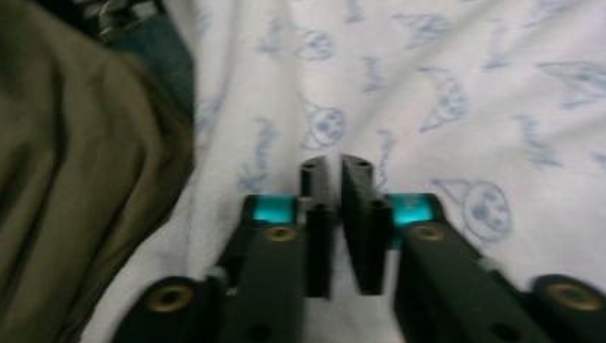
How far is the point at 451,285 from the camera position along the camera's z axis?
0.183ft

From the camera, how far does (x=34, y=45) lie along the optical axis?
0.24m

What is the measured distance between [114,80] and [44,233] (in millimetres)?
124

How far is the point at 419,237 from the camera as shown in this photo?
0.231ft

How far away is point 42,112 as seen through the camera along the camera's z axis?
0.21m

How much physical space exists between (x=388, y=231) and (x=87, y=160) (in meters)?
0.22

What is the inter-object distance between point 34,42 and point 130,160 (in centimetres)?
11.9

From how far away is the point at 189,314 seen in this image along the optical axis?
5.2 centimetres

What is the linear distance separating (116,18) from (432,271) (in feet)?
4.03

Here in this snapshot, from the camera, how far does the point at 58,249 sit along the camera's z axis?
191 millimetres

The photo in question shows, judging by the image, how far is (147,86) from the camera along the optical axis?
10.85 inches

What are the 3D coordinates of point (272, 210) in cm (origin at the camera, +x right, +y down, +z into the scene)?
(-0.8, 1.0, 8.4)

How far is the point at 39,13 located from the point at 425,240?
0.33 metres

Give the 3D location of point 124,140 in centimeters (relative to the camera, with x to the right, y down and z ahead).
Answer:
(-13.4, -2.3, 23.4)

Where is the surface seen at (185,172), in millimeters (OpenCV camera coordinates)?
(-99, 1, 265)

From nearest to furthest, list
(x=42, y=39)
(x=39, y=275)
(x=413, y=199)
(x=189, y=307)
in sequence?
(x=189, y=307) → (x=413, y=199) → (x=39, y=275) → (x=42, y=39)

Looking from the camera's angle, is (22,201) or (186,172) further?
(186,172)

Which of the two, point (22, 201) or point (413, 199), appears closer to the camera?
point (413, 199)

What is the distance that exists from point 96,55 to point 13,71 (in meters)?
0.05

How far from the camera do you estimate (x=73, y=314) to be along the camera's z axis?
0.653ft

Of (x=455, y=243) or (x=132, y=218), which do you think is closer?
(x=455, y=243)

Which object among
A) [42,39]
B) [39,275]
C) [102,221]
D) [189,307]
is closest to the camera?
[189,307]

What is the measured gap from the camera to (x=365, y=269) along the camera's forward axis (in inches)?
3.26
